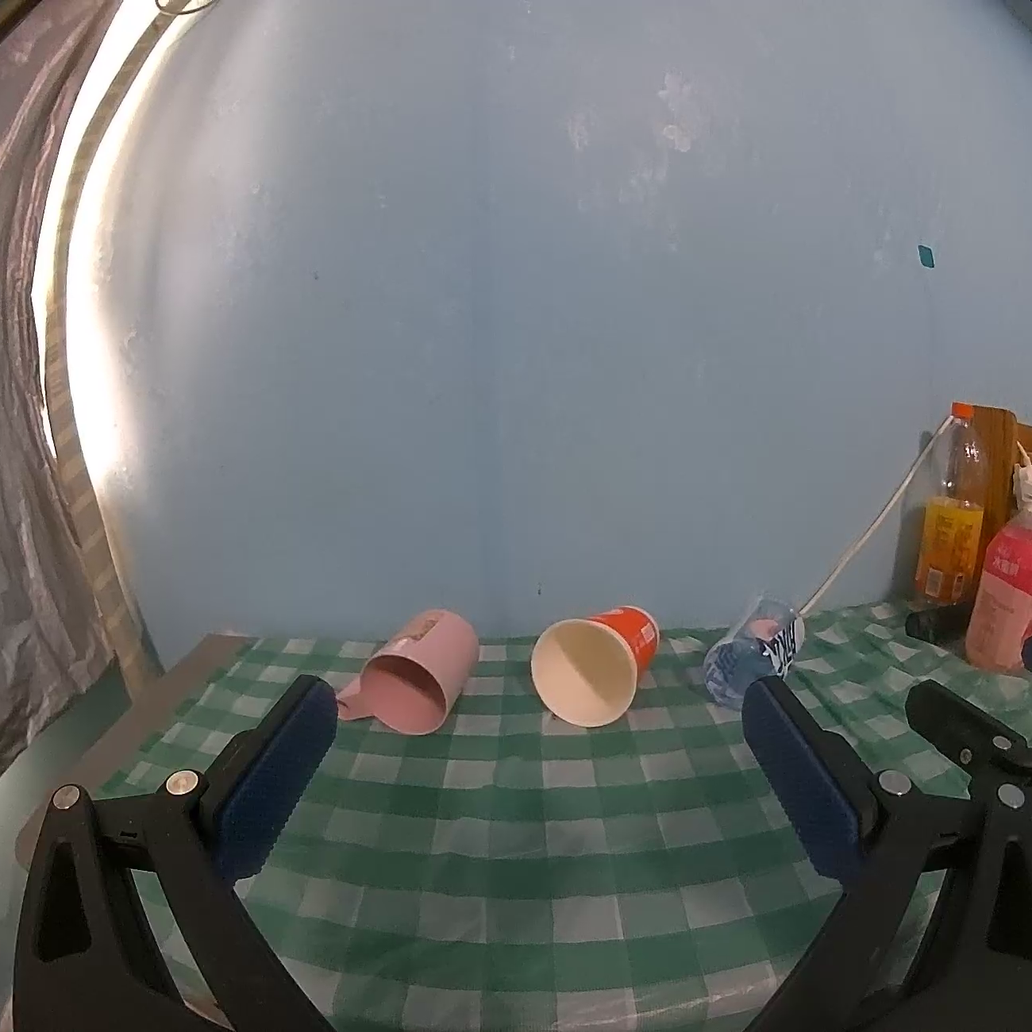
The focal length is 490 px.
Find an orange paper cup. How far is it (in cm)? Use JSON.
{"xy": [591, 664], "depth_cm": 38.0}
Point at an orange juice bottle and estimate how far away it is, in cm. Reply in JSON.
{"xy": [953, 514], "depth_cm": 42.5}
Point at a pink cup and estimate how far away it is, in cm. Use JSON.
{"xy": [410, 682], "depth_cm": 38.7}
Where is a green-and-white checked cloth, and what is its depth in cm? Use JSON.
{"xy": [511, 868], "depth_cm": 23.0}
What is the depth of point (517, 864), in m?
0.233
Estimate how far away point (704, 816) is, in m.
0.260
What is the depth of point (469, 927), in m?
0.189
